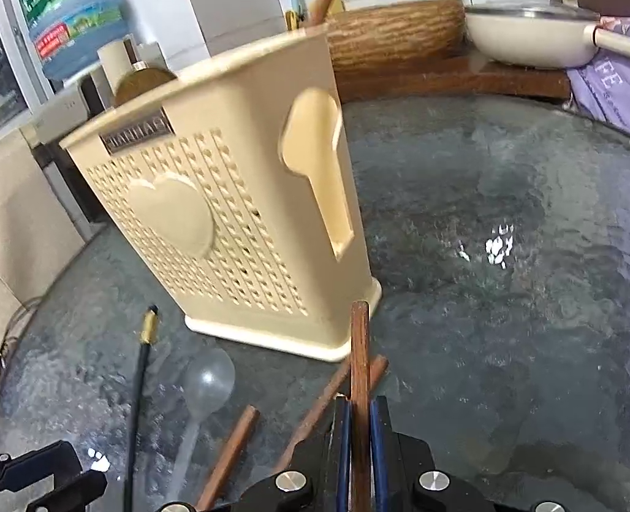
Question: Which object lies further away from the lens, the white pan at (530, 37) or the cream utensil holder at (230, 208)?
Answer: white pan

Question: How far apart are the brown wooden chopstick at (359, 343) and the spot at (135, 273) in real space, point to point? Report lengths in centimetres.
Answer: 29.4

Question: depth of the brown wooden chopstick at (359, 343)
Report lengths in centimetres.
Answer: 13.9

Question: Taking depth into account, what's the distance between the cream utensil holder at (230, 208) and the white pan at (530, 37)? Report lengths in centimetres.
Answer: 65.6

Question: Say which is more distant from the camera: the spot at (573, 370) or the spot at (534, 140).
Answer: spot at (534, 140)

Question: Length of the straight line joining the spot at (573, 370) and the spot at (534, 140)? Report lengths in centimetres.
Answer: 28.9

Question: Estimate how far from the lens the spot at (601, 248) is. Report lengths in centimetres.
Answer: 20.2

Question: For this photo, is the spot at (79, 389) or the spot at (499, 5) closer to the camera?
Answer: spot at (79, 389)

